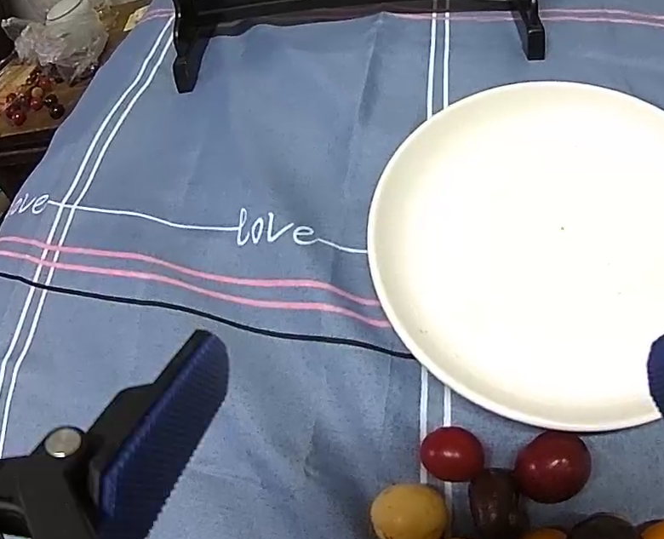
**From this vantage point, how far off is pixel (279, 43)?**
47.5 cm

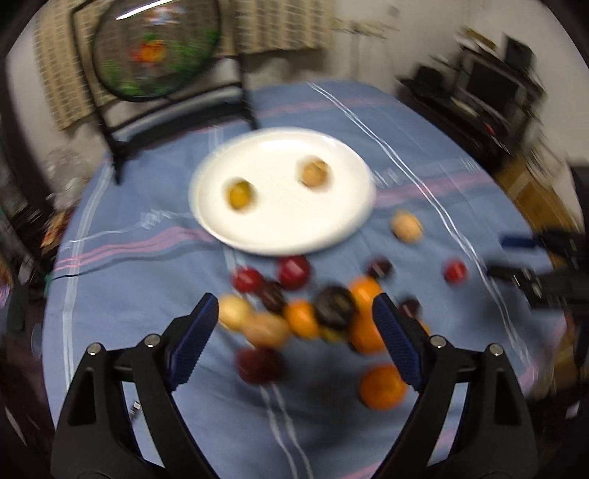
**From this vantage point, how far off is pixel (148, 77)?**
31.0 cm

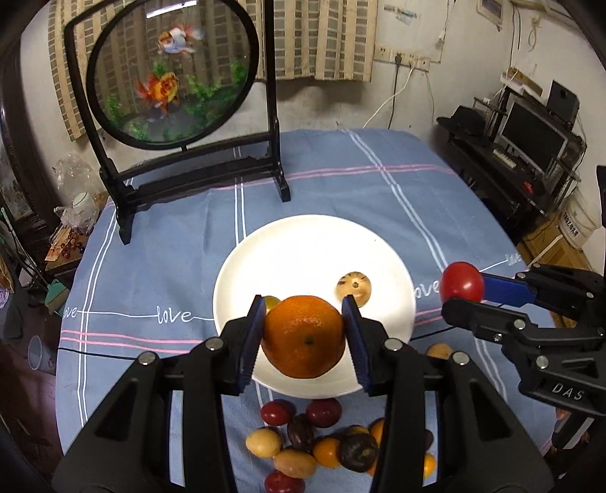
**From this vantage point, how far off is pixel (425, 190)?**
43.5 cm

